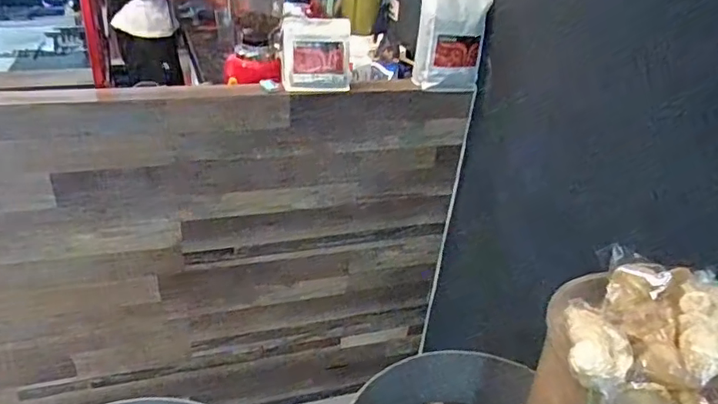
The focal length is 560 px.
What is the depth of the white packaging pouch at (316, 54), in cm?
129.3
